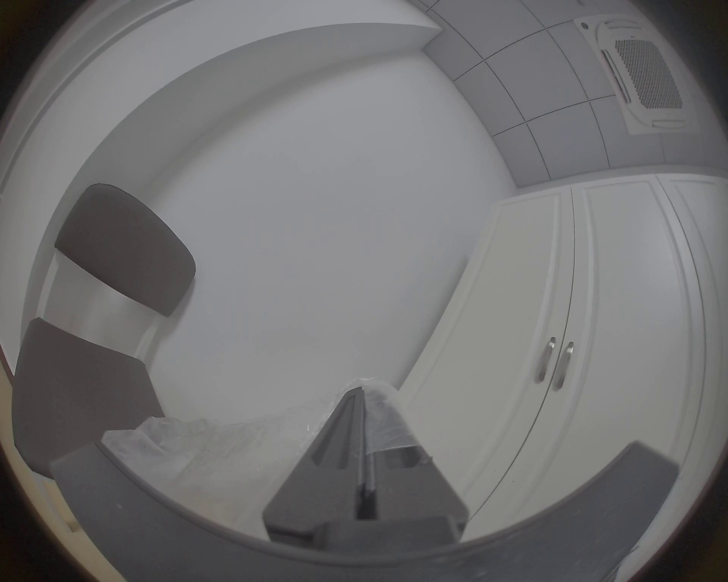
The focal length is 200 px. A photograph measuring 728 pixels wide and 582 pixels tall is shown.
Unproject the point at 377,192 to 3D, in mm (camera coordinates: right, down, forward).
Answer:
(57, -417, 757)

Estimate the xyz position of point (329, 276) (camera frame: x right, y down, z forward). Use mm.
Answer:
(-122, -60, 686)

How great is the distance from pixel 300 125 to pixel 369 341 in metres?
0.89

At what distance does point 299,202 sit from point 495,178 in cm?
155.2

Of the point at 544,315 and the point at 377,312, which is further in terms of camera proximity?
the point at 377,312

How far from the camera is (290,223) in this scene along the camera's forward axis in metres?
0.61

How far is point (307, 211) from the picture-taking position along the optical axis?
0.63 m

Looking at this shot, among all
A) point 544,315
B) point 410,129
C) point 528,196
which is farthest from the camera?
point 410,129

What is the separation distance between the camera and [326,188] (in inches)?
25.85

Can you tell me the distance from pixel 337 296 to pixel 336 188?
404 millimetres

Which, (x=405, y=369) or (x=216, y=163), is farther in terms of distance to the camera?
(x=405, y=369)

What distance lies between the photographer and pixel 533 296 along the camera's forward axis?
17.90 inches

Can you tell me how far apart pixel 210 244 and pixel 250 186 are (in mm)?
225

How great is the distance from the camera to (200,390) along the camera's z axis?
0.49 meters

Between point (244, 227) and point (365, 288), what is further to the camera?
point (365, 288)

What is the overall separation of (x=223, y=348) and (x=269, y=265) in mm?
308

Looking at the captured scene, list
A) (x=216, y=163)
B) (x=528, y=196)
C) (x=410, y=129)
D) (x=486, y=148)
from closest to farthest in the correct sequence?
(x=216, y=163), (x=528, y=196), (x=410, y=129), (x=486, y=148)

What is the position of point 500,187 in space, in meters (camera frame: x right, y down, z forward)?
(1.126, -0.867, 1.291)

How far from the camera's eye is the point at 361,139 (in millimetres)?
707

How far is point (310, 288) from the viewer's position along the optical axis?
2.159 ft

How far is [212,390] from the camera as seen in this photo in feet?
1.69

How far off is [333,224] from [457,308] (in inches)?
20.94

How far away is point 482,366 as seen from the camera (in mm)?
459
